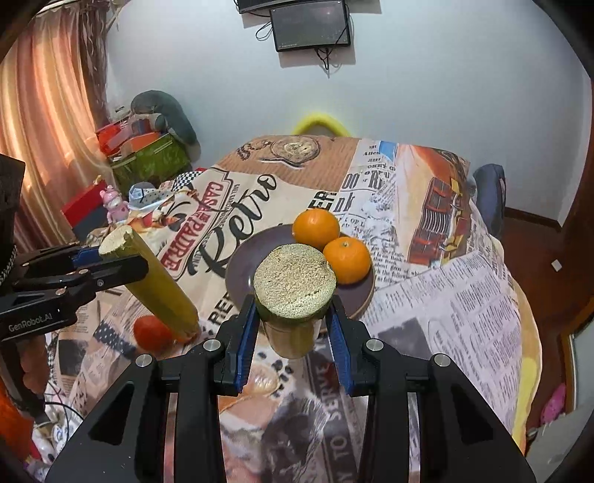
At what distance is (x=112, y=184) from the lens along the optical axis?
1286mm

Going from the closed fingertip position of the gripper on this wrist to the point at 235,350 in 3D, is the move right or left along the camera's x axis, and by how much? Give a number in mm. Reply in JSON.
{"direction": "left", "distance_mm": 21}

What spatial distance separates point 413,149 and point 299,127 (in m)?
0.901

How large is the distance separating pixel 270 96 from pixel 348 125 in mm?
495

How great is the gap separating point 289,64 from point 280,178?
99.2 cm

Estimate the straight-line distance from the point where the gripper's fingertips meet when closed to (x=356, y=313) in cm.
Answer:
14.0

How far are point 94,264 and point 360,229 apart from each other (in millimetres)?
358

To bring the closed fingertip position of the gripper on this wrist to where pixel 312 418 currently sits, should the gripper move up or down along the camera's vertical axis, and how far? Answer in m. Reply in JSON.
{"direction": "down", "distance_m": 0.131}

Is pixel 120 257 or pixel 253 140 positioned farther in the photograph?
pixel 253 140

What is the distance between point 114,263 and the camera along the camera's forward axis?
117mm

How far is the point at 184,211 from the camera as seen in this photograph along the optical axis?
447 millimetres

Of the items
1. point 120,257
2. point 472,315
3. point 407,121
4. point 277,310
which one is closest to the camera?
point 277,310

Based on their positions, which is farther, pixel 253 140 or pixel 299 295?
pixel 253 140

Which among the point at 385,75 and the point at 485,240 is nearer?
the point at 485,240

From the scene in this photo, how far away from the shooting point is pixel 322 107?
1130mm

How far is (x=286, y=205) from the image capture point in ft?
1.469

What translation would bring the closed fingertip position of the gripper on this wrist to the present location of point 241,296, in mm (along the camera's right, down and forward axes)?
(-61, 26, 146)

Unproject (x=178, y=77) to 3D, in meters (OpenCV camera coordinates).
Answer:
(-0.779, -1.174, 1.132)

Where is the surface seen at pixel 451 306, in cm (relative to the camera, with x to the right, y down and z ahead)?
(20.7, 7.8, 23.5)

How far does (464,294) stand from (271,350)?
264mm

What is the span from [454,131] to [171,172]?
185.5cm

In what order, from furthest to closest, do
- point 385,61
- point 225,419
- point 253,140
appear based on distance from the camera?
point 385,61
point 253,140
point 225,419

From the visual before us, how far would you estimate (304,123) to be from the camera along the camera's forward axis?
1.196 m

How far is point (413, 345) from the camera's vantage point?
216 millimetres

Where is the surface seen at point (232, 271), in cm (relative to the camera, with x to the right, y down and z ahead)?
(-7.7, 3.5, 30.4)

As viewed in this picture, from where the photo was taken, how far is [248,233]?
39.7 centimetres

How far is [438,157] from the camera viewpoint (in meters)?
0.455
